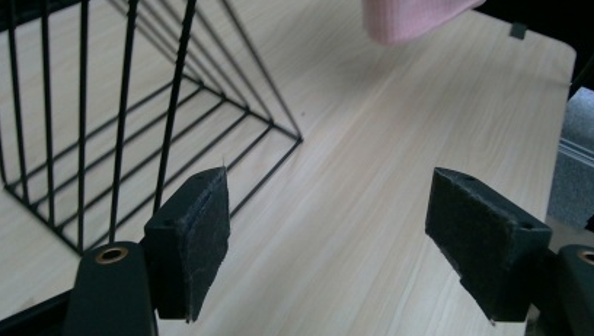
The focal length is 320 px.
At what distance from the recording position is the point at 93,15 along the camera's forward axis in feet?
1.380

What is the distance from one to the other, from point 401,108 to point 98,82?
33.3 centimetres

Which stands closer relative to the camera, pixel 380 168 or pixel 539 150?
pixel 380 168

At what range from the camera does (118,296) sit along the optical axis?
0.055 meters

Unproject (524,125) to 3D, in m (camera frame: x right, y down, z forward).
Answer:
(0.257, -0.048, 0.350)

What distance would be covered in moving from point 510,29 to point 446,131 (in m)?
0.283

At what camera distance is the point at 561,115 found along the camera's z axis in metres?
0.365

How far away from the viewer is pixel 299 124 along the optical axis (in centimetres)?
32.6

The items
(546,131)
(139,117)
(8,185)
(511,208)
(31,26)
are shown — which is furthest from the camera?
(31,26)

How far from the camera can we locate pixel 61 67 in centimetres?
35.3

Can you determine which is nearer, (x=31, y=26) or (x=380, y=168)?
(x=380, y=168)

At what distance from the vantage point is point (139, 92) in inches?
13.29

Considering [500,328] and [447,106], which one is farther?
[447,106]

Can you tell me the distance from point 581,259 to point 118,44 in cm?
45.7

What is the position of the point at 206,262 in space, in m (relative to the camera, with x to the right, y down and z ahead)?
(-0.023, 0.024, 0.080)

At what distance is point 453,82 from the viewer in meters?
0.388

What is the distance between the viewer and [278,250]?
0.244 meters

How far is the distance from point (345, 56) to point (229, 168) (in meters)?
0.224

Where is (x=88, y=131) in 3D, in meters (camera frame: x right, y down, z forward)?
(-0.199, -0.035, 0.302)

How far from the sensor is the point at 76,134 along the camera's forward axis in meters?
0.298

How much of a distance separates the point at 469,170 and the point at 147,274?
0.313 metres

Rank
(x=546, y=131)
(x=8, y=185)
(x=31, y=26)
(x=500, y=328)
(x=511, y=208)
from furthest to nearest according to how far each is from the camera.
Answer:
(x=31, y=26)
(x=546, y=131)
(x=8, y=185)
(x=500, y=328)
(x=511, y=208)

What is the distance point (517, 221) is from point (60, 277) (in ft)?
0.884
